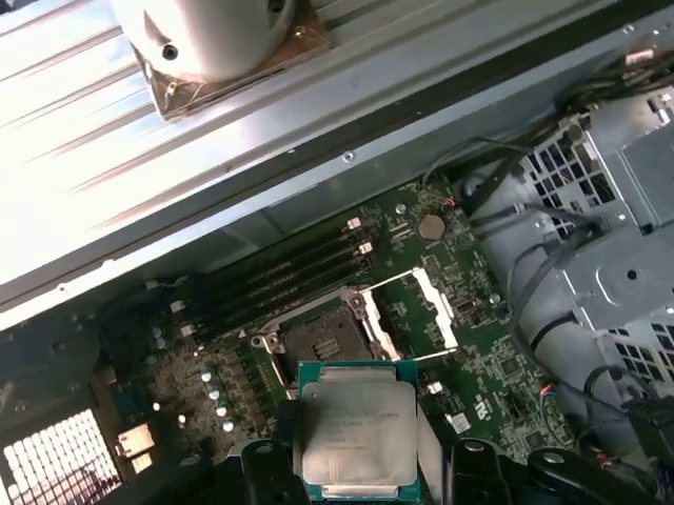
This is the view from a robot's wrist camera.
[request] Could you estimate how far the spot at pixel (449, 118) is from the camera in centimeters? Round it.
[reply] 18 cm
[request] 14 cm — is the spot at pixel (295, 245) closer than that to the camera?
[reply] no
[request] Estimate the distance that separates the spot at pixel (344, 296) and the spot at pixel (519, 193). [centimeters] Round it.
[reply] 17 cm
[request] Looking at this photo, what's the depth of the spot at pixel (344, 296) in centimeters? Round it.
[reply] 32 cm
[request] What's the as-the-crow-flies distance from the spot at pixel (635, 374) to the spot at pixel (295, 245) in centimeters? Round it.
[reply] 28 cm
[request] Along the viewing direction, how far away is the spot at pixel (291, 379) in centimeters? Round it.
[reply] 32 cm
